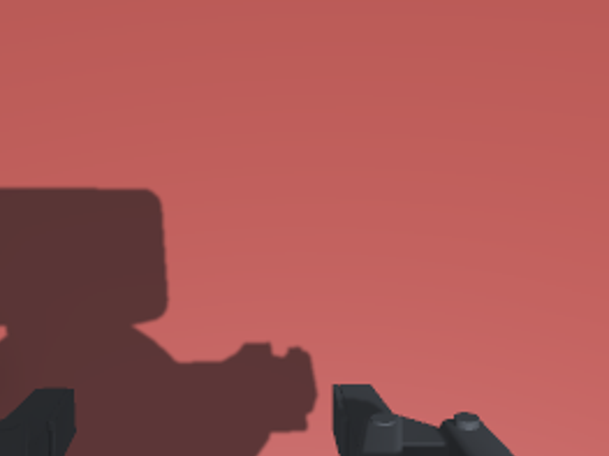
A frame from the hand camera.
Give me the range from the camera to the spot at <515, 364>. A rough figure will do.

272 millimeters

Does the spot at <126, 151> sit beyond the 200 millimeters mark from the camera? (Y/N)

Y

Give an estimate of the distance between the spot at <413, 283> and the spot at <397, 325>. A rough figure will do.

17 millimeters

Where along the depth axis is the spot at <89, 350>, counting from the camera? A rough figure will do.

253 millimeters

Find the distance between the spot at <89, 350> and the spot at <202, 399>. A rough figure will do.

39 millimeters

